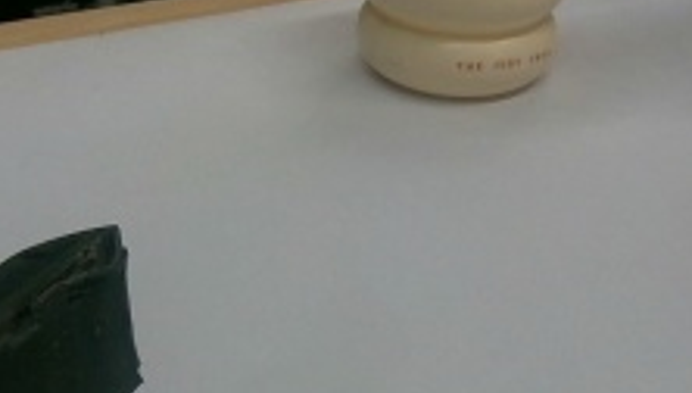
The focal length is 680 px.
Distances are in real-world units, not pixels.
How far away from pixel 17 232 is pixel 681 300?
233 mm

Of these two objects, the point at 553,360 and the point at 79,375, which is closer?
the point at 79,375

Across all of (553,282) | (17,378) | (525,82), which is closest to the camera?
(17,378)

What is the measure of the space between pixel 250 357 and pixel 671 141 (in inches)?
8.42

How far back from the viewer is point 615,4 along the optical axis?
0.439 metres

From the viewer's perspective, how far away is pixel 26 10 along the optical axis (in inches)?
63.69

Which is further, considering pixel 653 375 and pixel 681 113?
pixel 681 113

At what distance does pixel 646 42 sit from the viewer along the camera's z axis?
1.285 feet

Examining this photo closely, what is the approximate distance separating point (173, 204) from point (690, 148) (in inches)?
8.84

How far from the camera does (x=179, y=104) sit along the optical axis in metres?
0.330

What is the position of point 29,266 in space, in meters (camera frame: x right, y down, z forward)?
(-0.036, 0.008, 0.080)

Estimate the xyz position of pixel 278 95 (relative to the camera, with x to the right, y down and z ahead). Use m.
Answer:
(-0.032, -0.049, 0.338)

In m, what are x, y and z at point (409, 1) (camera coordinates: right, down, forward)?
(0.029, -0.087, 0.307)

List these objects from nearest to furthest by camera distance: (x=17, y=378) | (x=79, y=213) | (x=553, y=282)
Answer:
(x=17, y=378), (x=553, y=282), (x=79, y=213)

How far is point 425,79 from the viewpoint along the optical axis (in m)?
0.323

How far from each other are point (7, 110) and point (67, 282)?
28.2 cm

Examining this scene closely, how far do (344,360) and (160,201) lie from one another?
0.107 meters

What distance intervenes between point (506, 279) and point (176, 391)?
11.1 cm

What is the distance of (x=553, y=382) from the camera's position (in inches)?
7.51

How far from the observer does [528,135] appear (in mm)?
305

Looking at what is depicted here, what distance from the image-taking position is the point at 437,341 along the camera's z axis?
20.5 centimetres

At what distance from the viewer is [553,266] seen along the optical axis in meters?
0.232

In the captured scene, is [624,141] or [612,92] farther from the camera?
[612,92]
